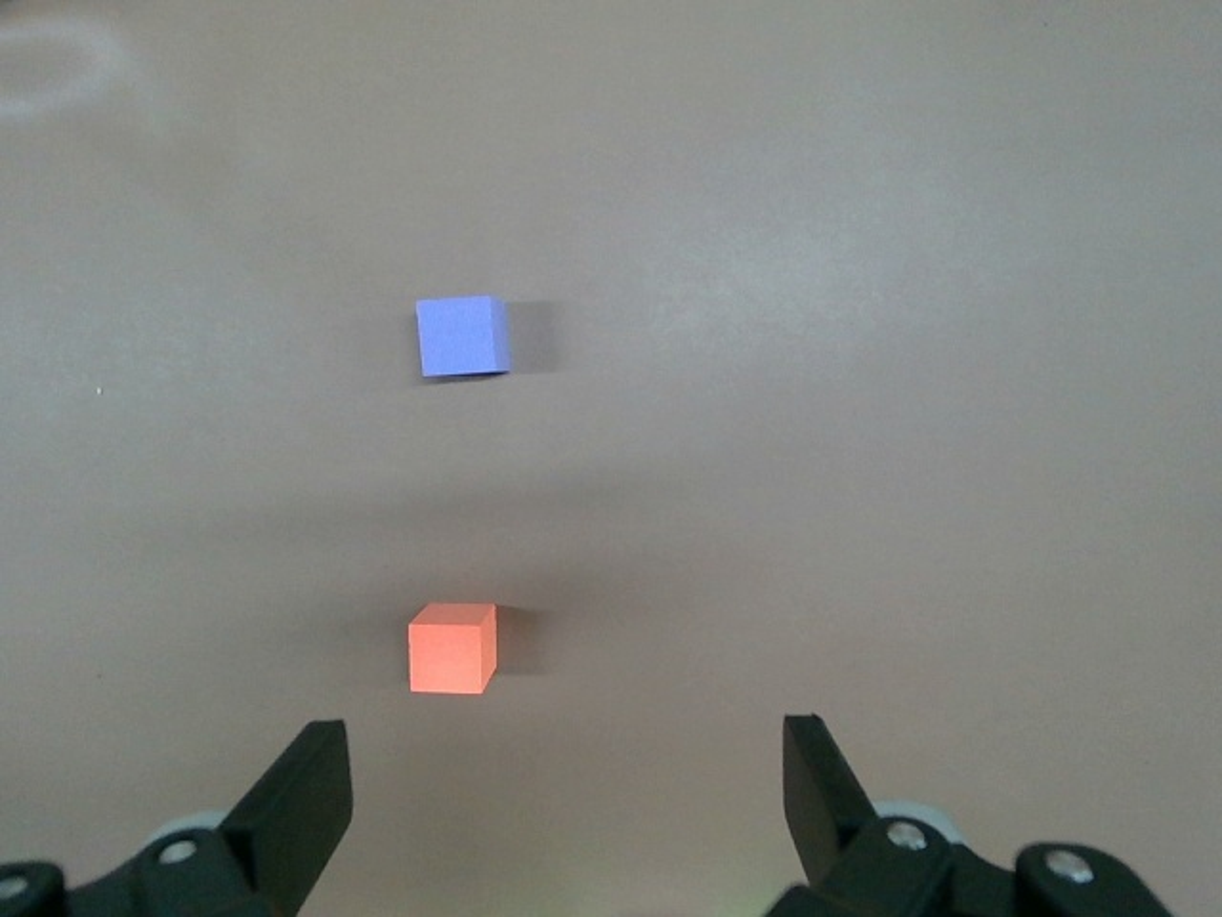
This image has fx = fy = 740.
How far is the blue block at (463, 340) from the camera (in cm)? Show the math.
Actual size ~ 5.8 cm
Endpoints: (461, 299), (465, 373)
Apparent size = sqrt((465 - 461)**2 + (373 - 299)**2) = 74 px
Depth = focal length * actual size / apparent size = 740 * 5.8 / 74 = 58.0 cm
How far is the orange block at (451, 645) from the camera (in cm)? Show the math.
Actual size ~ 7.6 cm
Endpoints: (451, 604), (451, 692)
Apparent size = 692 - 604 = 88 px
Depth = focal length * actual size / apparent size = 740 * 7.6 / 88 = 63.9 cm
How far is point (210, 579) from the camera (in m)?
0.686
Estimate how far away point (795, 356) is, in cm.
62.7
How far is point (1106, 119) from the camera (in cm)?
58.6
